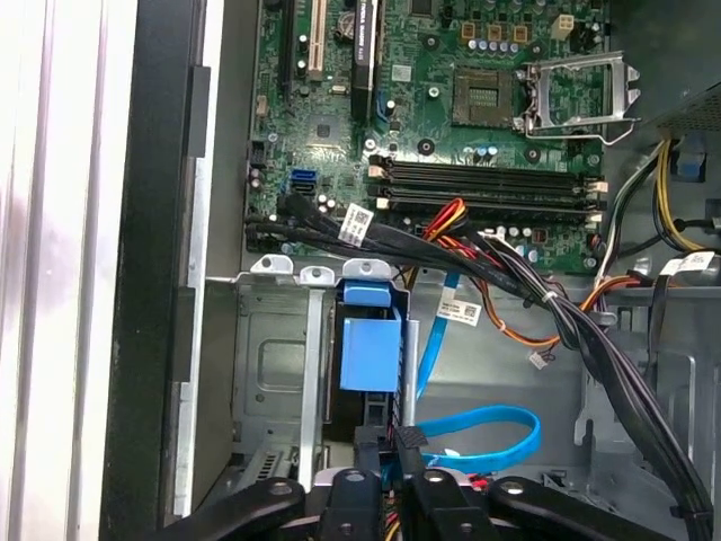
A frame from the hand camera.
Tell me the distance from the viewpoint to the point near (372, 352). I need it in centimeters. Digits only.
16.3
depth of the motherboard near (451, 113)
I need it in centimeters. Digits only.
31.0
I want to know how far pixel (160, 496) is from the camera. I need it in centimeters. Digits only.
14.3
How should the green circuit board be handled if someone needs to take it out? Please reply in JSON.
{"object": "green circuit board", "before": "cut the power, discharge static and unplug the attached cables", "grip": "hold it by the edges", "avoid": ["touching the exposed socket contacts", "bending the board", "pulling on wires"]}
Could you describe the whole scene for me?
The view looks down into an open metal computer case, with a green circuit board at the top and bundles of dark and coloured cables running across the middle and down the right side. Below the board there is a metal bay with a bright blue plastic part, and a flat blue cable loops beside it. A dark gripper reaches in from the bottom edge, and a pale ridged surface lies along the left.
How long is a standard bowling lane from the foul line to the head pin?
It is 60 feet, or about 18.3 metres.
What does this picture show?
It shows the inside of an opened desktop-style computer, with a dark gripper reaching in among its parts and cables.
